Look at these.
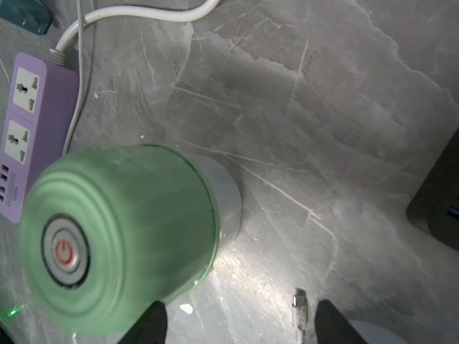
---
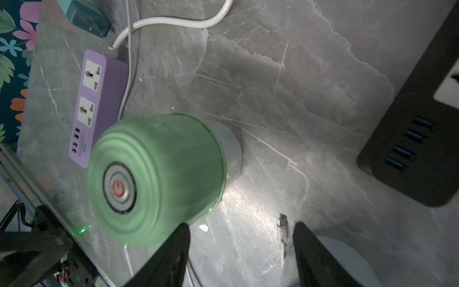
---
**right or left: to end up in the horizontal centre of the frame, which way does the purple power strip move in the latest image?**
Right

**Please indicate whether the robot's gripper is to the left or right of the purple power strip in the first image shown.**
Right

